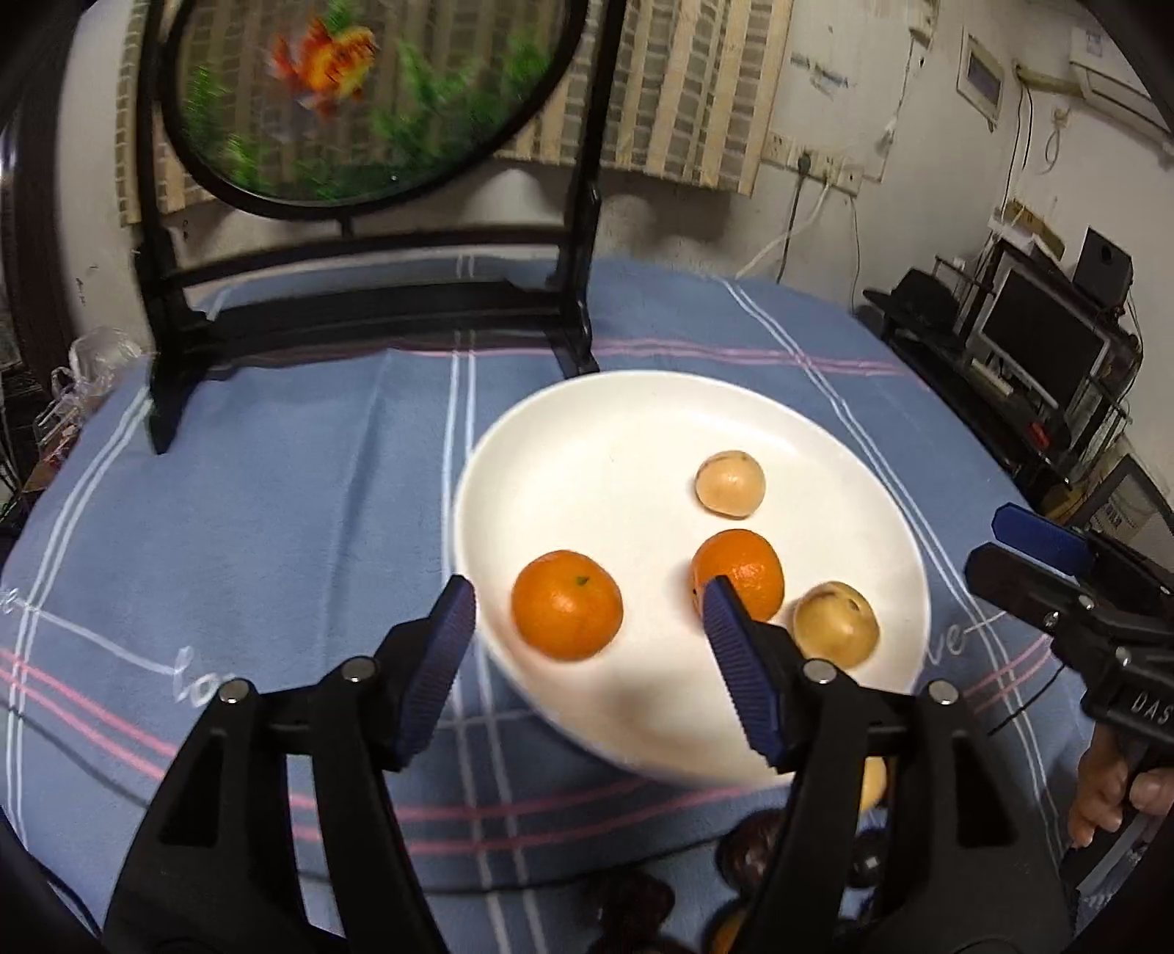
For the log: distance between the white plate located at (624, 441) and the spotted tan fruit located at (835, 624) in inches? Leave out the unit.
6.4

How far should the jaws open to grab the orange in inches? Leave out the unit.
1.7

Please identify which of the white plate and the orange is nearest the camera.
orange

